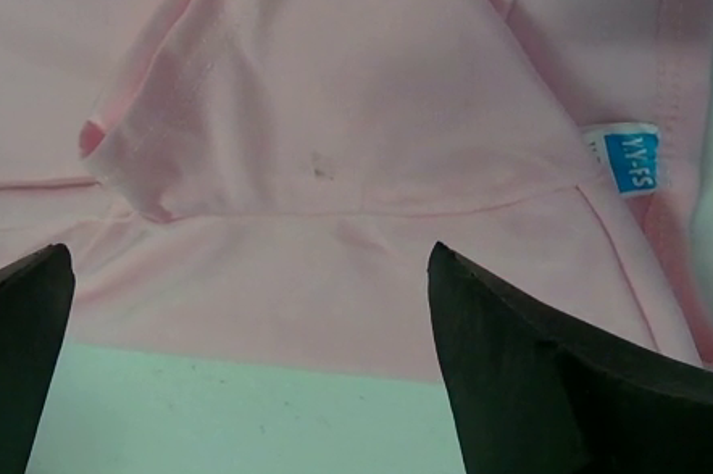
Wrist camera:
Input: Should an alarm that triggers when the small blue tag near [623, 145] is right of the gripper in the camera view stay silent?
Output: No
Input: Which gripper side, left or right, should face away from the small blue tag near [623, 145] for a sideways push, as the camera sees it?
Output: Left
